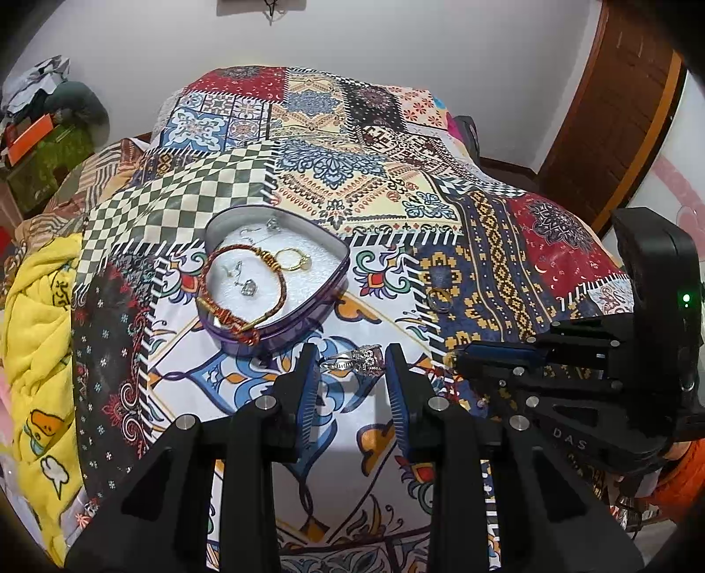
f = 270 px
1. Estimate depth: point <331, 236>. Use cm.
17.7
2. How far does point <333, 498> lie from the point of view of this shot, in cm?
9.9
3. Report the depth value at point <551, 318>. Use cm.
20.9
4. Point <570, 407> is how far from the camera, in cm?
8.4
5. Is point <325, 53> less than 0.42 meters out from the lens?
No.
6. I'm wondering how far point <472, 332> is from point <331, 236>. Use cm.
12.5
